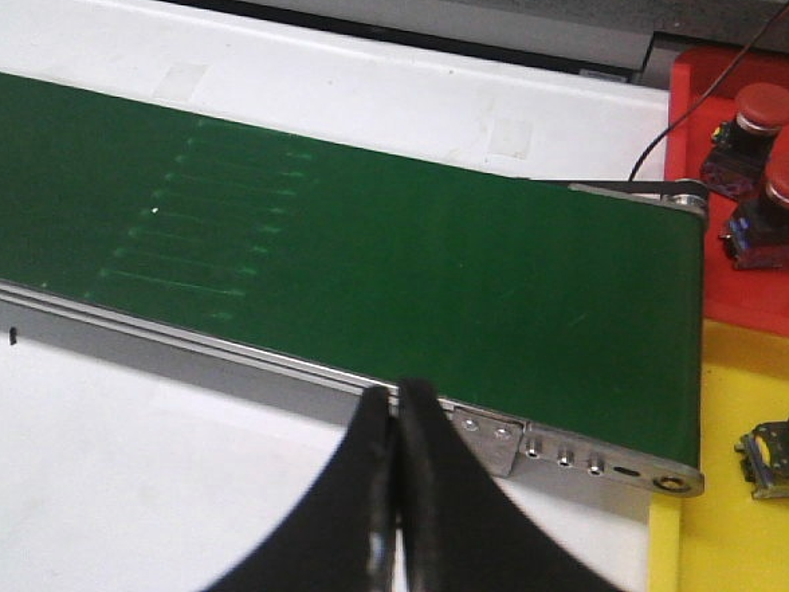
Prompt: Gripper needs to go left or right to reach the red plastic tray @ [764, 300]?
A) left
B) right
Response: B)

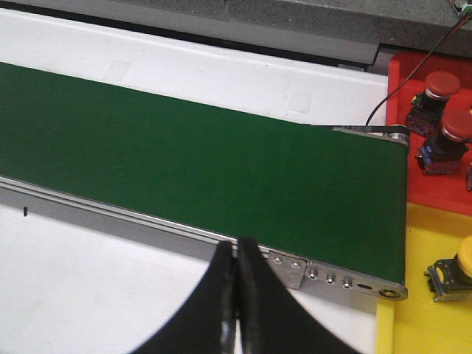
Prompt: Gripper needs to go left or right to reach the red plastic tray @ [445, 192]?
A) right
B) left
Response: A)

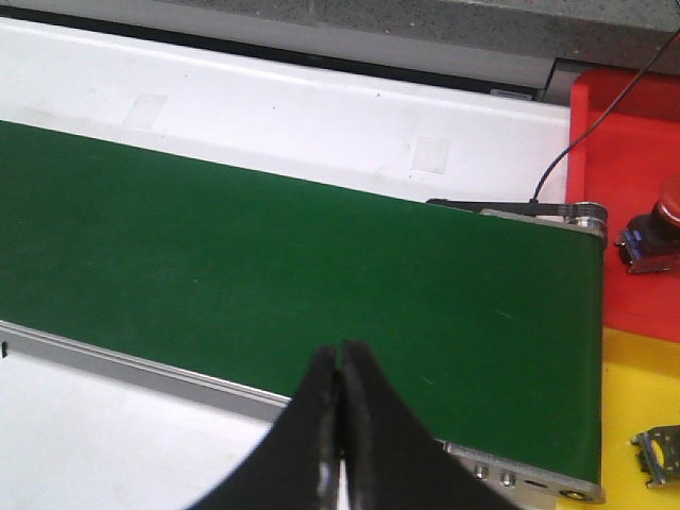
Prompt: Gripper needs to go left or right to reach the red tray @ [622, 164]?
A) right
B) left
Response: A)

